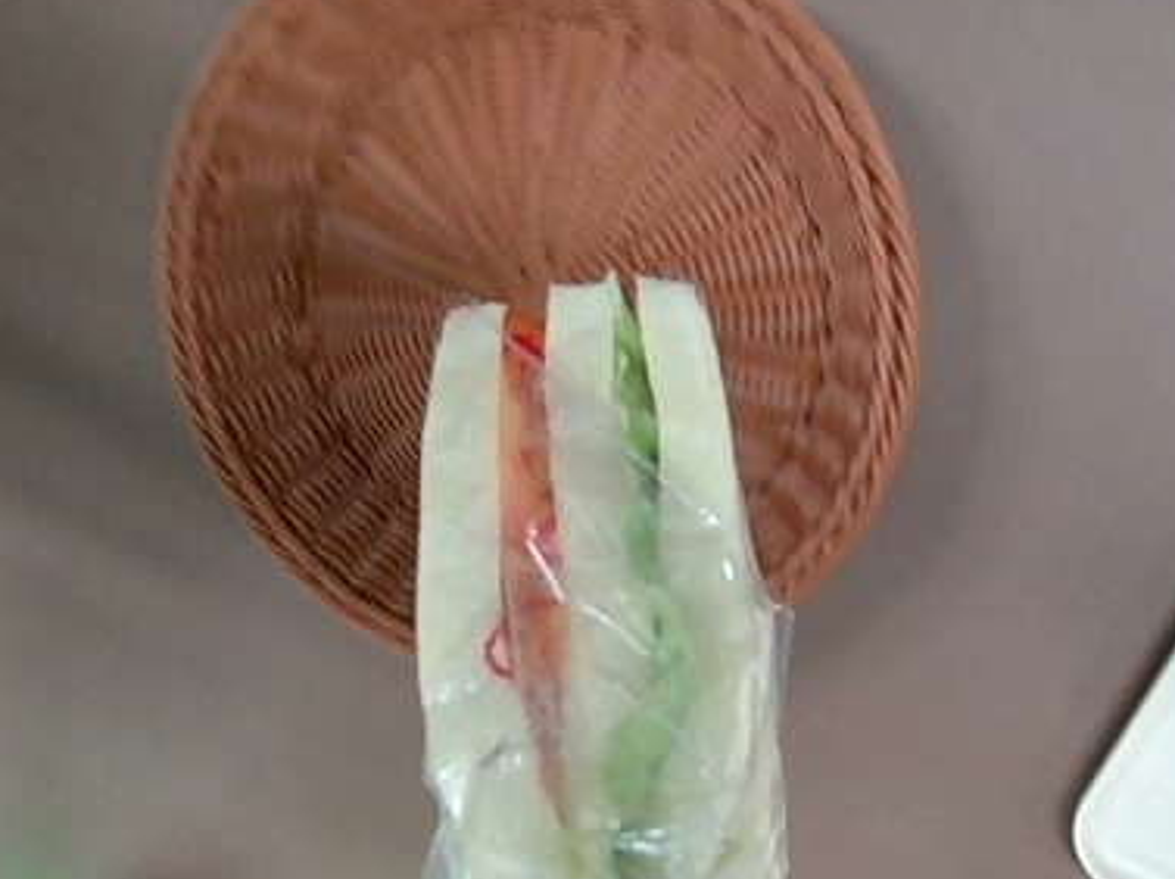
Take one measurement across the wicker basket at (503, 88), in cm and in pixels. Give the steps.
True span ≈ 28.4 cm
Edges: (166, 297), (906, 213)
Span in pixels = √((906 − 166)² + (297 − 213)²) = 745 px
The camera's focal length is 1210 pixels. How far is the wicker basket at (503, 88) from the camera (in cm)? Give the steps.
Depth = focal length × true span ÷ span in pixels = 1210 × 28.4 ÷ 745 = 46.1 cm
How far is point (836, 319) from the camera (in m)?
0.458
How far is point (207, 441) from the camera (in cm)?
48.3
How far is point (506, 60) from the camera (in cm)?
45.7
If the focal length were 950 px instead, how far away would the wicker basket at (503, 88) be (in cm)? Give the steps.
Depth = focal length × true span ÷ span in pixels = 950 × 28.4 ÷ 745 = 36.2 cm
